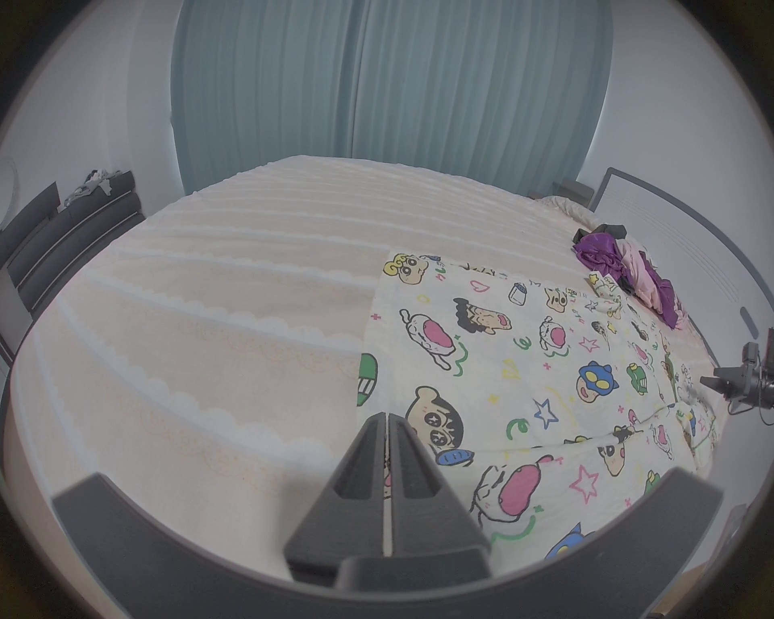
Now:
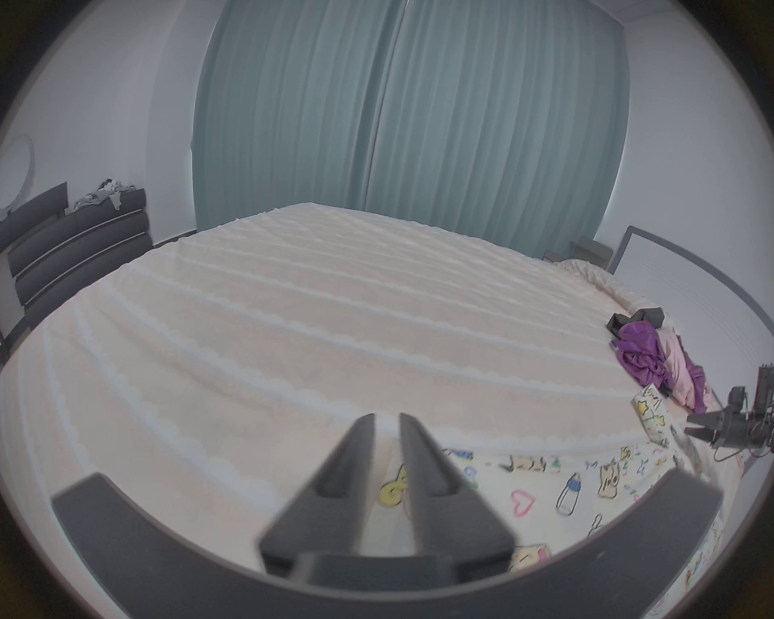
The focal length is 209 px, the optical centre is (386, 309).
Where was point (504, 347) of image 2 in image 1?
[468, 229]
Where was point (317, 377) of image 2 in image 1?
[339, 231]
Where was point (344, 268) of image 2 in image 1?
[344, 190]
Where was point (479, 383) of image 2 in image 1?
[446, 239]
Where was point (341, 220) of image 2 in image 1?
[332, 164]
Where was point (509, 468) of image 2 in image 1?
[467, 269]
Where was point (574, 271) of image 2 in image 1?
[553, 206]
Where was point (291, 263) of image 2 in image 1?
[302, 189]
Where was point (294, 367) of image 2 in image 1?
[323, 229]
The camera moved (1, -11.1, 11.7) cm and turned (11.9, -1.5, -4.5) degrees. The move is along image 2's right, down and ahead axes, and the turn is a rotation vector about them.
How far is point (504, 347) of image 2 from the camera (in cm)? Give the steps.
Match in image 1: (468, 229)
Lens distortion: too large to triangulate
Depth ~ 25.9 cm
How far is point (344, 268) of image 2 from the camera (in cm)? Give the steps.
Match in image 1: (344, 190)
Lens distortion: too large to triangulate
Depth ~ 37.0 cm
